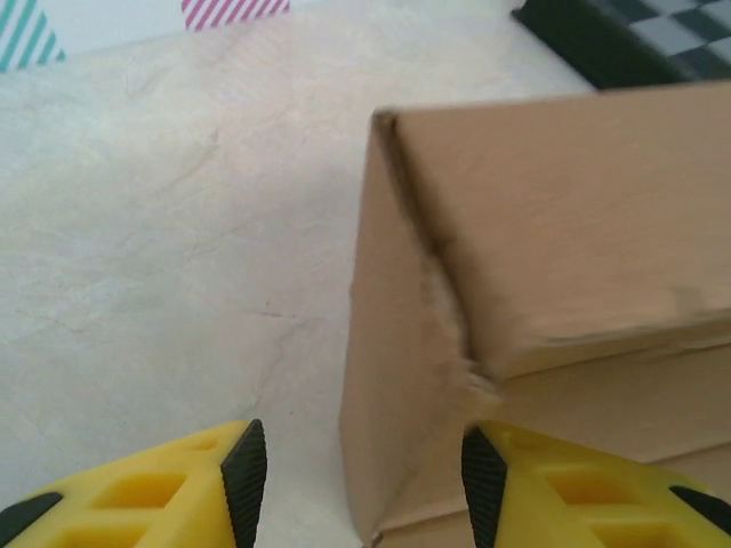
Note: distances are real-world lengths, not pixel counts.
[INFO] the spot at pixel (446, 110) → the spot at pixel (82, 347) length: 20.6 centimetres.
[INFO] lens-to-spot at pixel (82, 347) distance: 20.9 centimetres.
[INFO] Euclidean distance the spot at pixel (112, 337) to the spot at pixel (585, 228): 21.6 centimetres.
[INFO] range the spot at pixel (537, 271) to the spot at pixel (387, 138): 3.3 centimetres.
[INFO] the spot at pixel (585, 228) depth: 6.1 centimetres.
